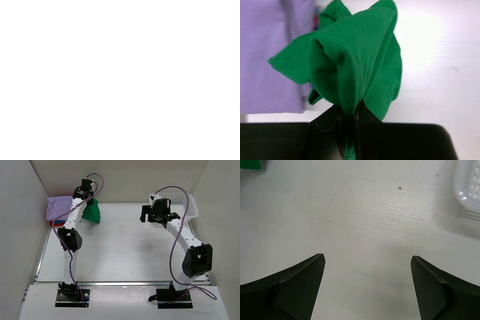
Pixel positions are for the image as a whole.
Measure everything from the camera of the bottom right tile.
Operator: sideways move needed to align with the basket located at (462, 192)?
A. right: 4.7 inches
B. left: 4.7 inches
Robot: A
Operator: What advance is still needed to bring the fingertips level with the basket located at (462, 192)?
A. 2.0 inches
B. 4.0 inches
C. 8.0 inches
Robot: B
